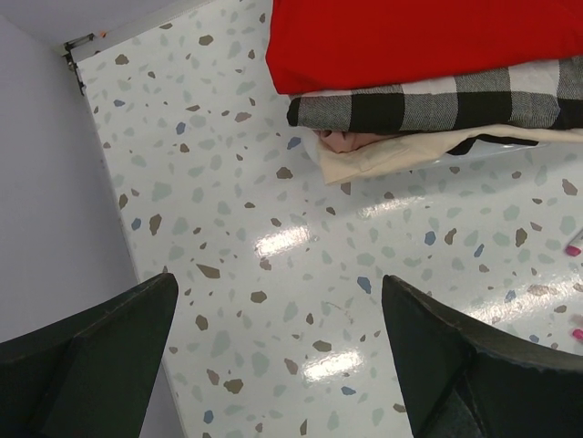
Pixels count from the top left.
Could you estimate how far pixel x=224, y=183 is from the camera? The estimated depth of pixel x=224, y=183 from the camera is 43.2 cm.
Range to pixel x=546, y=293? Looking through the camera, pixel x=546, y=293 is about 37.7 cm away.
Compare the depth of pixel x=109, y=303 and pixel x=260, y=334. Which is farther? Given pixel x=109, y=303 and pixel x=260, y=334, the farther one from the lens is pixel x=260, y=334.
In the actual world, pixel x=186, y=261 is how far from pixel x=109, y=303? From pixel x=186, y=261 to pixel x=109, y=303 it is 33.7 cm.
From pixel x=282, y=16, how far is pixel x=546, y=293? The distance from pixel x=282, y=16 to pixel x=546, y=293 is 38.3 cm.
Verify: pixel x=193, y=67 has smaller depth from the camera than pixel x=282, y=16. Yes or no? No.
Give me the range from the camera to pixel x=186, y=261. From where the picture was taken, pixel x=186, y=261 is about 43.1 cm away.
